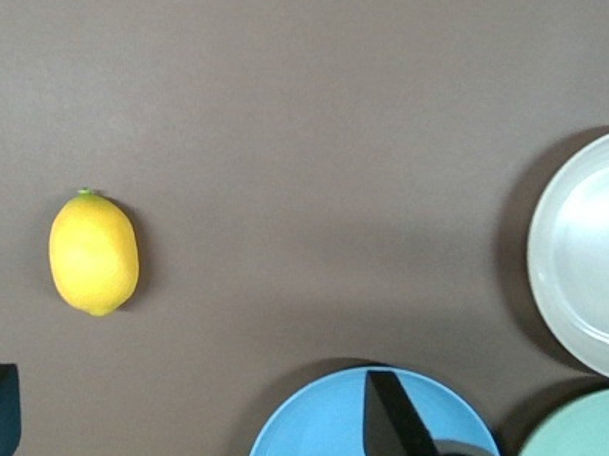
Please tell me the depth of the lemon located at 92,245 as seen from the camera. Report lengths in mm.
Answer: 410 mm
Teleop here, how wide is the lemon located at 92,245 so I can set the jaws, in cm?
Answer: 6 cm
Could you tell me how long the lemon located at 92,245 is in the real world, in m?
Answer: 0.09 m
